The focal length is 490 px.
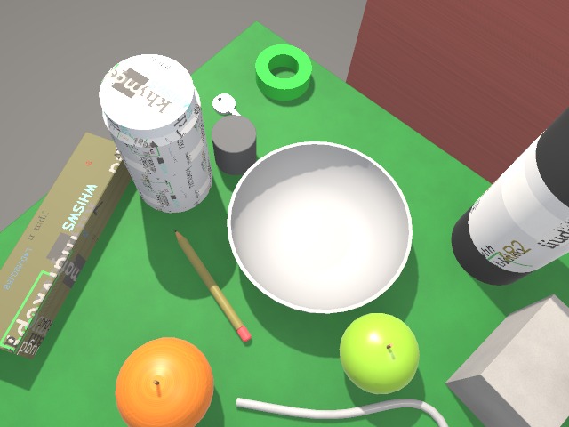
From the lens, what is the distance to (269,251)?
435 mm

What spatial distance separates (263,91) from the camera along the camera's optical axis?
1.663 feet

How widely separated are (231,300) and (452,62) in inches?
22.65

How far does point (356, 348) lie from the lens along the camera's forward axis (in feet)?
1.189

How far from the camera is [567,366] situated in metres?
0.345

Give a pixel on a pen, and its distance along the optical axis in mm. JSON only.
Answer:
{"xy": [213, 287], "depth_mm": 416}

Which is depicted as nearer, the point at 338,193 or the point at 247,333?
the point at 247,333

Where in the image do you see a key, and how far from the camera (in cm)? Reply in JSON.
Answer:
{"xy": [225, 104], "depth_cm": 49.8}

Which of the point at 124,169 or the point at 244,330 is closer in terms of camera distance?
the point at 244,330

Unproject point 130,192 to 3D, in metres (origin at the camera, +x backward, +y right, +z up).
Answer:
(-0.457, -0.144, 0.020)

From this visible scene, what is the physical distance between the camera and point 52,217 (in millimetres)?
403

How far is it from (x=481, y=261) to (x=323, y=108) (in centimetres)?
21.7

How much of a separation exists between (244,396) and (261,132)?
25.0cm

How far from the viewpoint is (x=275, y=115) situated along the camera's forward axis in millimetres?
501

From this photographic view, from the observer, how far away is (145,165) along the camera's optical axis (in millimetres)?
365

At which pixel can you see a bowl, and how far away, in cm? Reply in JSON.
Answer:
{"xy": [319, 227], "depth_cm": 44.9}

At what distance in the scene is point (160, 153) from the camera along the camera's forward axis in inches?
13.79

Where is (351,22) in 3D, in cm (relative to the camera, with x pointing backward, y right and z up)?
(-158.0, 21.8, 61.8)

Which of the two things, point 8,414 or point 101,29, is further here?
point 101,29

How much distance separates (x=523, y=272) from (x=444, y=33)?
0.481 metres
